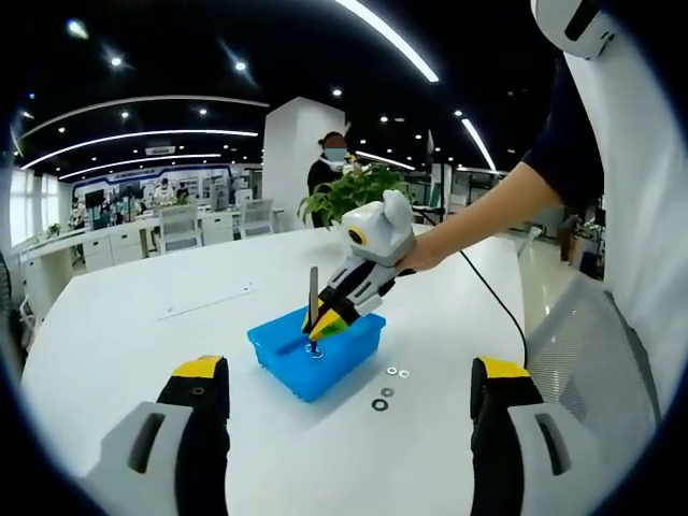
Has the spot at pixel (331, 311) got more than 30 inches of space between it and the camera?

Nope

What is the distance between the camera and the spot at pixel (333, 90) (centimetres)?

Approximately 294.0 centimetres

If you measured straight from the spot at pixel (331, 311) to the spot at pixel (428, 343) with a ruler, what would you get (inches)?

Approximately 7.5 inches

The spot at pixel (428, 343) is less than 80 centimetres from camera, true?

Yep

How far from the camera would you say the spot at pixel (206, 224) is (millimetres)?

Approximately 2222 millimetres

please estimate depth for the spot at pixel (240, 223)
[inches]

Approximately 105.8 inches

